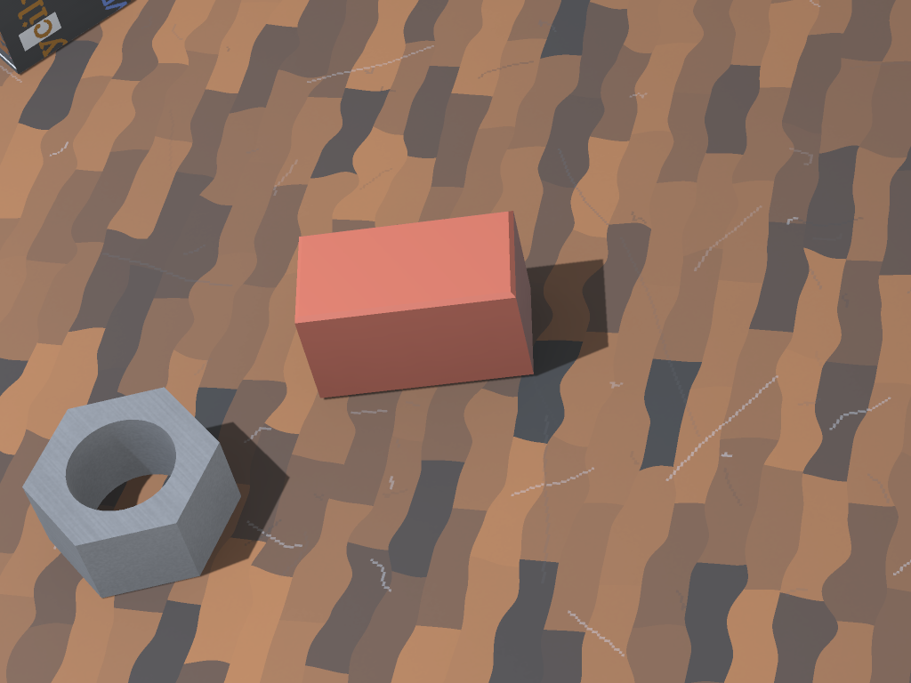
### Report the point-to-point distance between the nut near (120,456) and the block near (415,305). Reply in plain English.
roughly 3.0 inches

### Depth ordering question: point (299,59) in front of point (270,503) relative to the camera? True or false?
False

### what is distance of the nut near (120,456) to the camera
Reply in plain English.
The nut near (120,456) sits about 21.3 inches away.

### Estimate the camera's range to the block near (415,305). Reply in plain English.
That's 20.8 inches.

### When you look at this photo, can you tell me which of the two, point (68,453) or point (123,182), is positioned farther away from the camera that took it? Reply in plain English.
That's point (123,182).

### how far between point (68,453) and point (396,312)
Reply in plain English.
Approximately 3.1 inches.

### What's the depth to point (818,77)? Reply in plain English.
It's about 23.3 inches away.

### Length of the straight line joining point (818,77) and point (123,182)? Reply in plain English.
approx 7.0 inches

